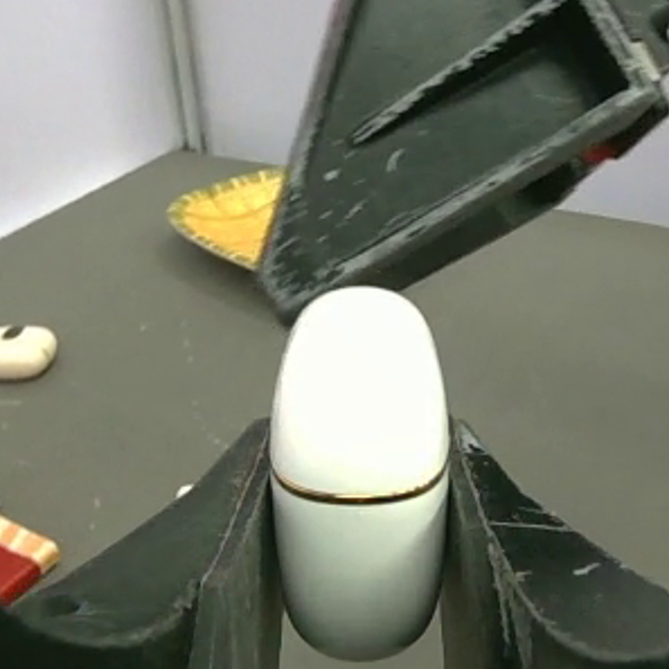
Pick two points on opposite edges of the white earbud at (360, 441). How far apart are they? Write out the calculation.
Real span ≈ 5.0 cm
Edges: (360, 289), (360, 658)
Span in pixels = 658 - 289 = 369 px
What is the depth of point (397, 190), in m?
0.170
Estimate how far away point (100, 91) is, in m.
0.901
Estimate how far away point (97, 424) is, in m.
0.541
